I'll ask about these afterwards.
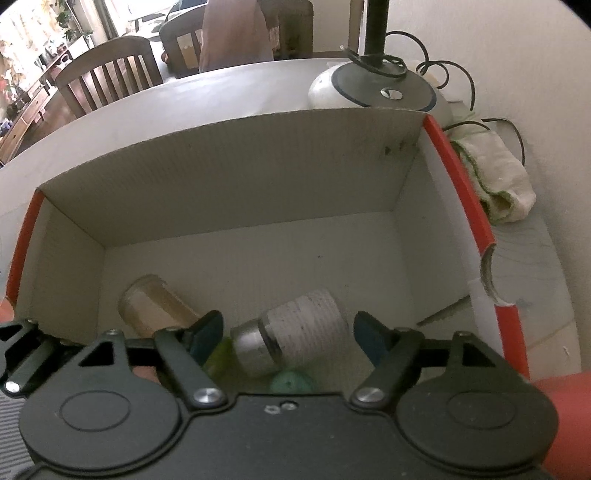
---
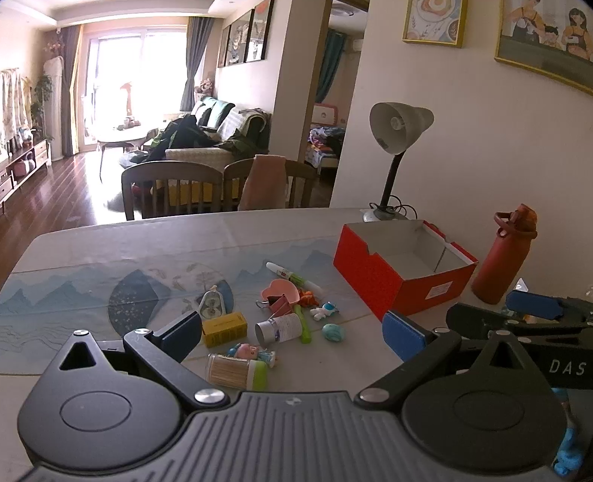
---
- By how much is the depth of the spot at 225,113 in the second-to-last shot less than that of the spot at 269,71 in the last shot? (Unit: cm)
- 176.2 cm
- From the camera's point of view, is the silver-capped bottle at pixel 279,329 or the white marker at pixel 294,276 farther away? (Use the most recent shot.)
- the white marker
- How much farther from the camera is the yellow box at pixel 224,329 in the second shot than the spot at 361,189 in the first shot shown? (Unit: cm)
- 20.7 cm
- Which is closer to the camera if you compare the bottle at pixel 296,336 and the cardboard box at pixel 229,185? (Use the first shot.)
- the bottle
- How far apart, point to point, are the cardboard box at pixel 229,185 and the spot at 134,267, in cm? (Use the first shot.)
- 11.7 cm
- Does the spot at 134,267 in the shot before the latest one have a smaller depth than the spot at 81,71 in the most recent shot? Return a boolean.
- true
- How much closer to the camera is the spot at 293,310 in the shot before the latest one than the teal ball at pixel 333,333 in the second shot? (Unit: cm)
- 28.4 cm
